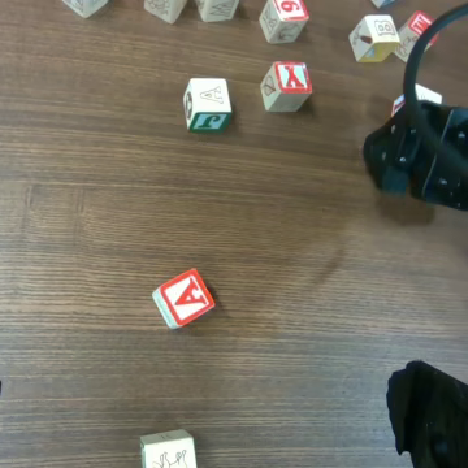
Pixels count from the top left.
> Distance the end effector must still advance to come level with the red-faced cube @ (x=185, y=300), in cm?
Roughly 16.1 cm ahead of the tips.
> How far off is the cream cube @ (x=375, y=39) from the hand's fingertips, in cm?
roughly 39.8 cm
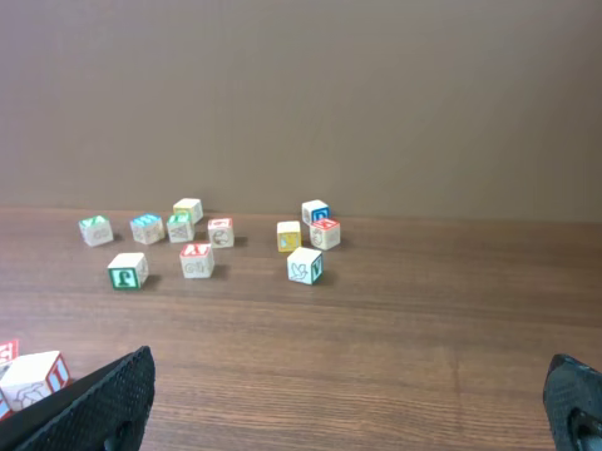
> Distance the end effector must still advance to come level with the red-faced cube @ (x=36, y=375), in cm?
Roughly 15.3 cm ahead of the tips.
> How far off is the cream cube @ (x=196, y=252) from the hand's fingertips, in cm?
roughly 41.8 cm
